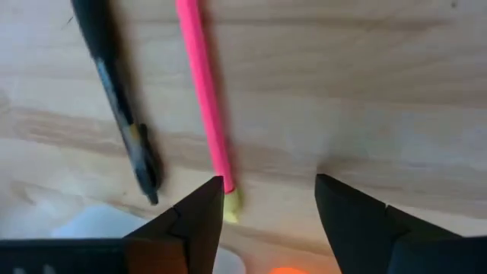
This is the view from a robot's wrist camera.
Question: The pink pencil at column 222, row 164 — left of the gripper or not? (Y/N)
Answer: Y

